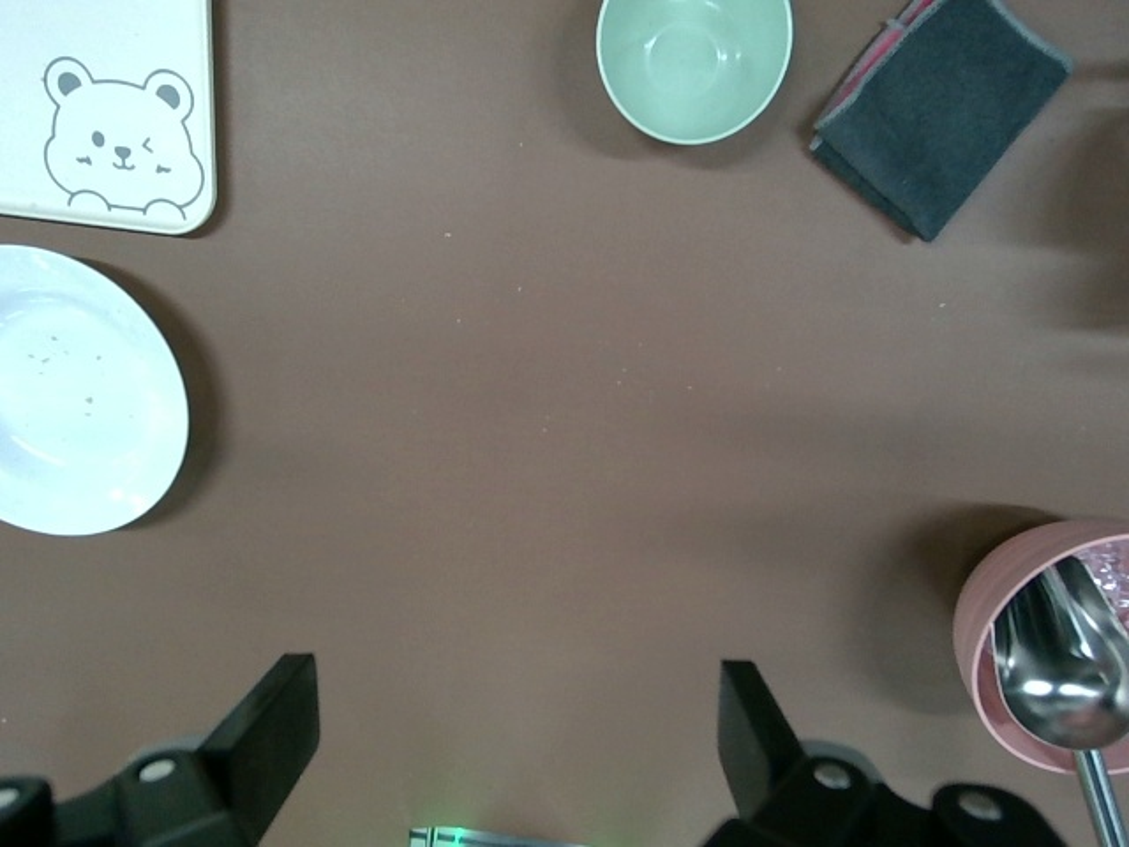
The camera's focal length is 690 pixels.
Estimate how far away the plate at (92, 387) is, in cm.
55.0
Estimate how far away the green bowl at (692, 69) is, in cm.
43.9
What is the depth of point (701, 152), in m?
0.482
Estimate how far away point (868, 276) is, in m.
0.503
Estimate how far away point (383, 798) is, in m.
0.645
